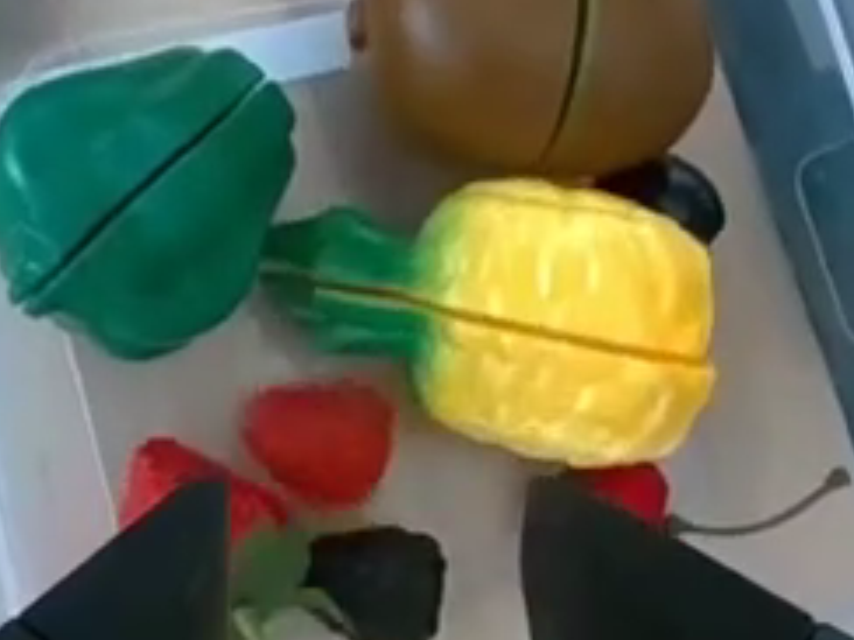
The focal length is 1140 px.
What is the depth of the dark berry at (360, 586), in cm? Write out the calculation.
Actual span ≈ 2.4 cm
Edges: (306, 580), (442, 595)
Apparent span = √((442 - 306)² + (595 - 580)²) = 137 px
Distance from the camera = focal length · actual span / apparent span = 1140 · 2.4 / 137 = 20.0 cm
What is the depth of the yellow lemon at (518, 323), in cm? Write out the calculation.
Actual span ≈ 7.0 cm
Edges: (306, 323), (715, 323)
Apparent span = 715 - 306 = 409 px
Distance from the camera = focal length · actual span / apparent span = 1140 · 7.0 / 409 = 19.5 cm
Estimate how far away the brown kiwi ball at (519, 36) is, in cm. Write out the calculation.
Actual span ≈ 6.4 cm
Edges: (351, 36), (712, 36)
Apparent span = 712 - 351 = 361 px
Distance from the camera = focal length · actual span / apparent span = 1140 · 6.4 / 361 = 20.2 cm
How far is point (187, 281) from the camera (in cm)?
17.7
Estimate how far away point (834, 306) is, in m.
0.23
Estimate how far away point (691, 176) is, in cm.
21.0
